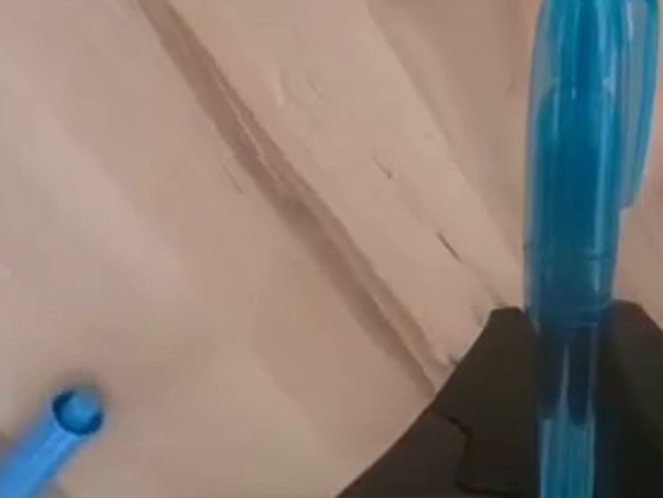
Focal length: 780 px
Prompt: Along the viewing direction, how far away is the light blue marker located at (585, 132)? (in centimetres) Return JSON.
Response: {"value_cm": 9.2}

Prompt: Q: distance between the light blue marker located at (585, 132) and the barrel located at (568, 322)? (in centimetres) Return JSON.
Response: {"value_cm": 2.4}

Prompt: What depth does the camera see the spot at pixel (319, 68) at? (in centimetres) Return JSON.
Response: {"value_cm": 21.6}

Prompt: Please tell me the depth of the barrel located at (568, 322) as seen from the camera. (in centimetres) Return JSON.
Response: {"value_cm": 9.5}

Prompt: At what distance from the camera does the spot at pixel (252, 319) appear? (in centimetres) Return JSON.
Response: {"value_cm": 25.9}

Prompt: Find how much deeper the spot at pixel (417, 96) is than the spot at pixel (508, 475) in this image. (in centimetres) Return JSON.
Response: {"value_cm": 15.6}

